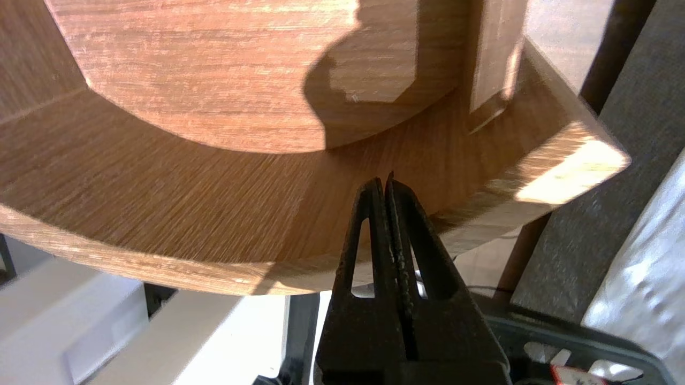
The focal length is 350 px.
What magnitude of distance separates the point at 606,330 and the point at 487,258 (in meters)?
0.48

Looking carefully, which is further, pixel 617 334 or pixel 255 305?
pixel 617 334

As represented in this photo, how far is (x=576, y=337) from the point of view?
265 millimetres

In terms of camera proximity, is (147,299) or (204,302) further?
(147,299)

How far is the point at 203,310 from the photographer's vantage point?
244 millimetres

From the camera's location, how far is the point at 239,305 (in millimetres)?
255

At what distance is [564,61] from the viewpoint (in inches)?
23.76

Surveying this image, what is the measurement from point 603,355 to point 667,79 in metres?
0.33

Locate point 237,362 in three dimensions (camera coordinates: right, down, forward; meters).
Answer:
(-0.086, 0.137, 0.280)

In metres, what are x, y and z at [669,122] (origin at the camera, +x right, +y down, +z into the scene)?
(0.351, -0.078, 0.369)

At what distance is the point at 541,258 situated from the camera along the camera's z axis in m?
0.66

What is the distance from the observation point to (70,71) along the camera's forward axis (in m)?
0.22

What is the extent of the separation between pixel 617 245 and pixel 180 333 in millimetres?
489

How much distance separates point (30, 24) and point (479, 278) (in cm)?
98.9

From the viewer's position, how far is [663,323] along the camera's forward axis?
0.34 metres

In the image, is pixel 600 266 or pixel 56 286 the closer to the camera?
pixel 56 286

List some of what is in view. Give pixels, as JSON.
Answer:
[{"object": "pulled-out wooden drawer", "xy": [160, 213]}]

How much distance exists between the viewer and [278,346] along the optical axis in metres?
0.34
